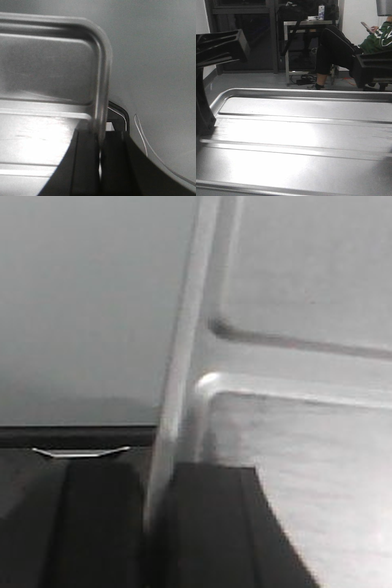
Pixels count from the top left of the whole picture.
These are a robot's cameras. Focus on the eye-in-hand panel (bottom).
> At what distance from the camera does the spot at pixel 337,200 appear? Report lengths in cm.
about 14.5 cm
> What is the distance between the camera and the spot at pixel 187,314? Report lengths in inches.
about 5.6 in
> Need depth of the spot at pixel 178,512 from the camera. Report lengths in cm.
about 10.9 cm
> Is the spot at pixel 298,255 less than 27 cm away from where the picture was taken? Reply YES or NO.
YES
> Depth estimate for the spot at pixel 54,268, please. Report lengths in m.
about 1.012 m
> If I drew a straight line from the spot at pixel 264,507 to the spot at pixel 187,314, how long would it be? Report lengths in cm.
about 4.5 cm
